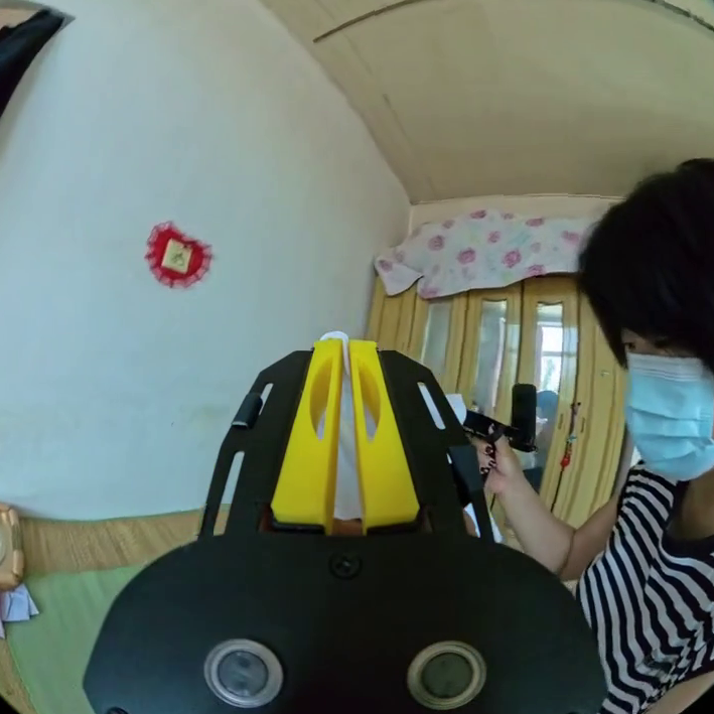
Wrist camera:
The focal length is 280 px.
(1) What distance is the spot at <316, 331> from the camera at? Measure in centimetres. Tell me briefly.
Solution: The camera sees the spot at <316, 331> at a depth of 156.0 cm.
(2) Estimate depth: the spot at <184, 517>. Measure in centimetres. Tell me briefly.
Solution: The distance from the camera to the spot at <184, 517> is 93.2 cm.
(3) Is the spot at <415, 420> nearer to the point the photo was taken from than the spot at <173, 295>? True or false?
Solution: True
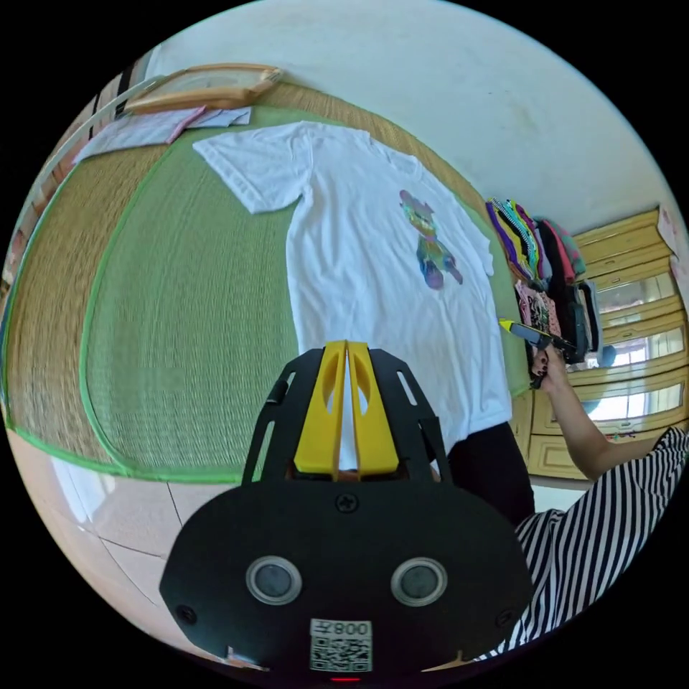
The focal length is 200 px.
(4) What distance is the spot at <377, 407> from the camera at? Measure in centimetres. Tell me briefly.
Solution: The camera sees the spot at <377, 407> at a depth of 8.0 cm.
(5) Estimate depth: the spot at <204, 461>. Measure in centimetres. Tell me briefly.
Solution: The distance from the camera to the spot at <204, 461> is 14.7 cm.
(6) Is the spot at <384, 197> nearer to the point the photo was taken from than the spot at <211, 332>? True or false?
Solution: False
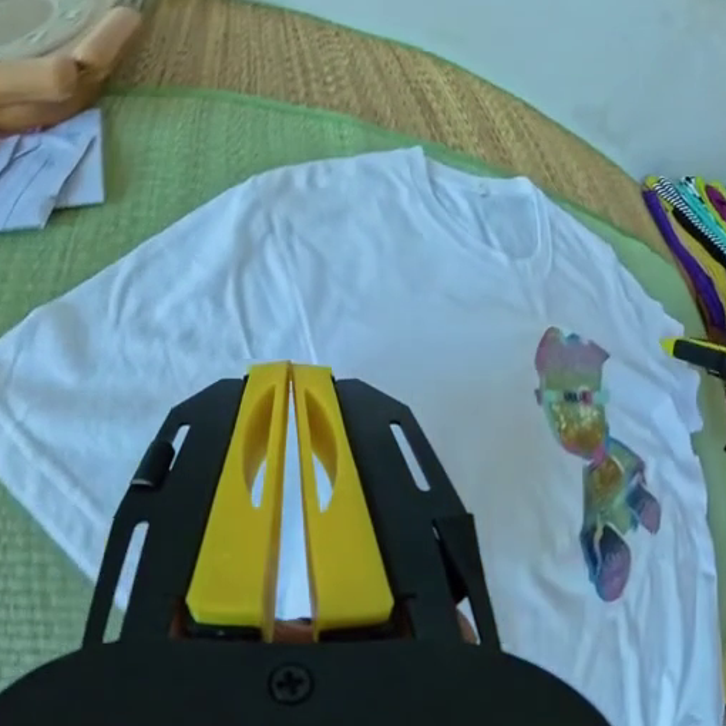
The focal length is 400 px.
(7) What distance is the spot at <382, 514> from the camera at? Measure in centimetres. Tell me briefly.
Solution: The camera sees the spot at <382, 514> at a depth of 7.7 cm.
(8) Estimate depth: the spot at <74, 282>. Measure in centimetres. Tell me briefly.
Solution: The distance from the camera to the spot at <74, 282> is 18.3 cm.
(9) Is the spot at <422, 184> nearer to the point the photo was taken from than the spot at <342, 303>? True or false?
Solution: False
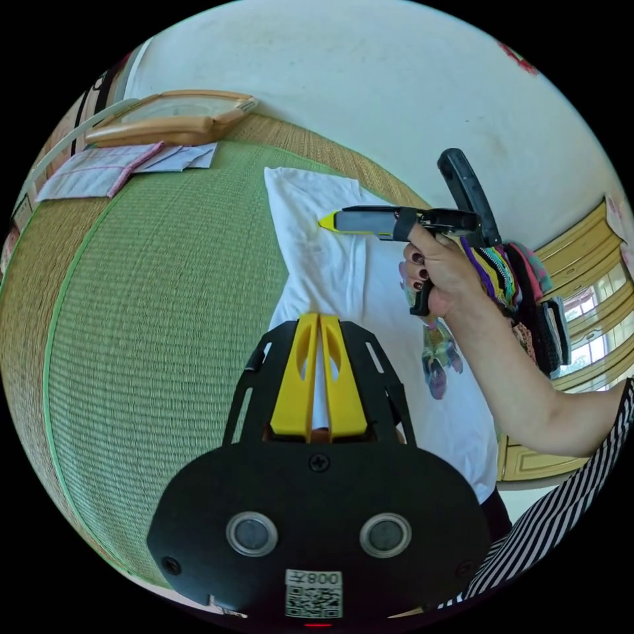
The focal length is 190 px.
(10) What distance is the spot at <201, 331> from the camera at? Measure in centimetres. Tell me briefly.
Solution: The camera sees the spot at <201, 331> at a depth of 13.5 cm.
(11) Estimate depth: the spot at <420, 392>. Measure in centimetres. Tell me briefly.
Solution: The distance from the camera to the spot at <420, 392> is 22.8 cm.
(12) Is the spot at <349, 187> nearer to the point the photo was taken from than the spot at <455, 409>? True or false?
Solution: False
